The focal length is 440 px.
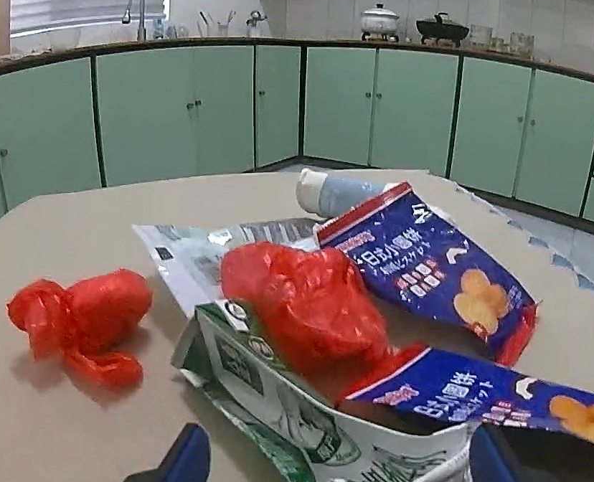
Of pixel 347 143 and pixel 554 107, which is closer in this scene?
pixel 554 107

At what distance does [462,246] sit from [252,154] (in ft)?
7.267

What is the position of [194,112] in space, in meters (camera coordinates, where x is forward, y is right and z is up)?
(1.985, -0.486, 0.612)

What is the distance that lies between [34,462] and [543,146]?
2280 mm

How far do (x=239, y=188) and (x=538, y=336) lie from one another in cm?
36.3

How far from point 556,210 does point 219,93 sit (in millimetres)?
1776

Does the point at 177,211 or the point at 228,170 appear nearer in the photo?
the point at 177,211

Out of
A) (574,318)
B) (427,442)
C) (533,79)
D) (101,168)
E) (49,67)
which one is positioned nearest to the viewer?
(427,442)

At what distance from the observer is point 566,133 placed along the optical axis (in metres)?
1.817

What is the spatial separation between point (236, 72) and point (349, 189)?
2022 millimetres

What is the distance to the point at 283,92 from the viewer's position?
2504mm

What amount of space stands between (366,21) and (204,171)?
135.4 centimetres

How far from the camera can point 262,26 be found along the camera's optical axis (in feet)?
9.632

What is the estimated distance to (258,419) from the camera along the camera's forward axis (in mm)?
162

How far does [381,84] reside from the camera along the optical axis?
91.68 inches

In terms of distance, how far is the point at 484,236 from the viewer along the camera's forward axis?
0.368 metres

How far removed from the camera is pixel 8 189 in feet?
4.386

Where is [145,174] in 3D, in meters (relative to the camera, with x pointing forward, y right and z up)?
(1.851, -0.665, 0.308)

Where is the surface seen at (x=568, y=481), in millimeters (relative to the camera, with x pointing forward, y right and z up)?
(139, 114, -98)

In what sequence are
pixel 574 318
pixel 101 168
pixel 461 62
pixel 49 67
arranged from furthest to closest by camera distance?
pixel 461 62, pixel 101 168, pixel 49 67, pixel 574 318

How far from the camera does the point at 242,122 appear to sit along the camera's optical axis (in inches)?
89.62

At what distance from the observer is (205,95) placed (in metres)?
2.012
